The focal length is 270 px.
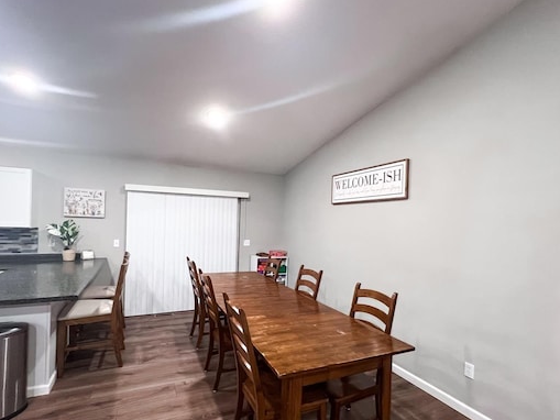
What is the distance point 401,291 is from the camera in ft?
8.91

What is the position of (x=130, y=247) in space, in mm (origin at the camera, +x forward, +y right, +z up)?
(3817, -2178, -558)

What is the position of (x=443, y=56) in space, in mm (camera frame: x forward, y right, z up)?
(2491, 1367, 1280)

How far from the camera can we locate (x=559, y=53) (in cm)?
188

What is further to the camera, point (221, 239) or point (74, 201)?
point (221, 239)

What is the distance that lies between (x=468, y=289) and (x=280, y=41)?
2.39 m

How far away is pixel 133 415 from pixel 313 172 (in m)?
3.49

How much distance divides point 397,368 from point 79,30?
382 centimetres

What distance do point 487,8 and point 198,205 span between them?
374cm

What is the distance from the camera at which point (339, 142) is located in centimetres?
367

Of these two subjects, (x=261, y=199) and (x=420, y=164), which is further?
(x=261, y=199)

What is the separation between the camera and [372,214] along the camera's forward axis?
10.2 feet

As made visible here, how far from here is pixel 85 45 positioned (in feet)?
6.33

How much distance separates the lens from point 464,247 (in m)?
2.25

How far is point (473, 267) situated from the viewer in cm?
219

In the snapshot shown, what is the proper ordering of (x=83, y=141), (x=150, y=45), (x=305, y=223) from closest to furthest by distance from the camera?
(x=150, y=45) < (x=83, y=141) < (x=305, y=223)

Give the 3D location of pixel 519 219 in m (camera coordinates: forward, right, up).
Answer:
(1.96, 1.61, -0.07)

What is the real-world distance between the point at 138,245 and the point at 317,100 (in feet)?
10.2

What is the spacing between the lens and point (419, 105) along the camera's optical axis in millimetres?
2699

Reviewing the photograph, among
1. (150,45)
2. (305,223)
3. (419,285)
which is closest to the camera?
(150,45)

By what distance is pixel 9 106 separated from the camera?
2532 millimetres

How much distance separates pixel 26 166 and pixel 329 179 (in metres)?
3.91

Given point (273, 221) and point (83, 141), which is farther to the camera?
point (273, 221)
